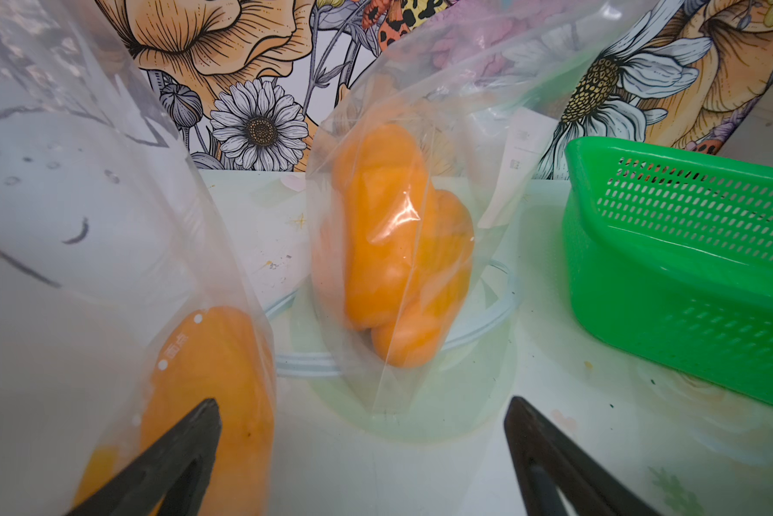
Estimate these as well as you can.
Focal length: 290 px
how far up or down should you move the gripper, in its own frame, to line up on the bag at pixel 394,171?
up: 5.1 centimeters
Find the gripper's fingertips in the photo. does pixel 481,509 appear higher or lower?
lower
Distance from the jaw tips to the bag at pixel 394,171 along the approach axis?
approximately 10.2 centimeters
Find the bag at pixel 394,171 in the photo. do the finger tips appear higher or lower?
lower
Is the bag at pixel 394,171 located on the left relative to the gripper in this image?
no
